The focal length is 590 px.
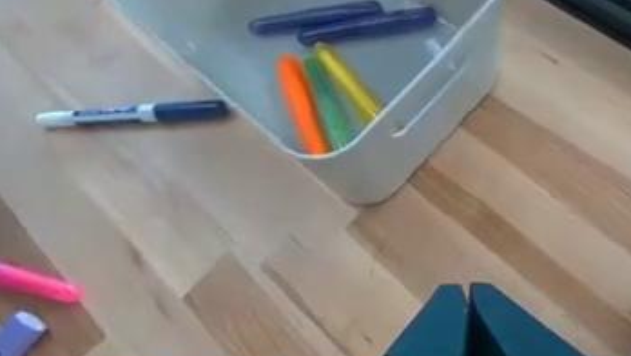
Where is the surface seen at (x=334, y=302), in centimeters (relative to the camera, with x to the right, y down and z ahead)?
(1.1, 6.6, 31.3)

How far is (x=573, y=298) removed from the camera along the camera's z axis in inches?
10.65

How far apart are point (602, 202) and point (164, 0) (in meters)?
0.28

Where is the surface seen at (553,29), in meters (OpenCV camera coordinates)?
(0.141, -0.088, 0.333)

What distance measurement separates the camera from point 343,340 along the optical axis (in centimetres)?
30.3

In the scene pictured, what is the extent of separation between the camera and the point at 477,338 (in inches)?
3.29

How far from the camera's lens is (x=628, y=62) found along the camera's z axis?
30.9cm

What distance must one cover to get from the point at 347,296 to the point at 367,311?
0.54 inches

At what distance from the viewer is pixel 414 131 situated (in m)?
0.29

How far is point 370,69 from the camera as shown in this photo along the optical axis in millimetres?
360

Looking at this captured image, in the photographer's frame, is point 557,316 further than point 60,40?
No

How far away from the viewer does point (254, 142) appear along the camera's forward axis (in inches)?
14.62

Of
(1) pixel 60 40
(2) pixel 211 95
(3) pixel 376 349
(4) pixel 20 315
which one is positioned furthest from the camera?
(1) pixel 60 40

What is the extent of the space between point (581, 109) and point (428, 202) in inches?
3.90

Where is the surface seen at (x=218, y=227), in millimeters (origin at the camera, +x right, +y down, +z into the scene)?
(-54, 29, 355)

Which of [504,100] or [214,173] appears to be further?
[214,173]

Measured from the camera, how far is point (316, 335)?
309 mm

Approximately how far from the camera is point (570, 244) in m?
0.28

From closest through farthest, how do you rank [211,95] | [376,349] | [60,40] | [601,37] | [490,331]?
[490,331] → [376,349] → [601,37] → [211,95] → [60,40]

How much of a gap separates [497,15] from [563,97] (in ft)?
0.24

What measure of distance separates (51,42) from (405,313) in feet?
1.09

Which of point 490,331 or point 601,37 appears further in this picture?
point 601,37

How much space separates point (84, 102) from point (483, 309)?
0.39m
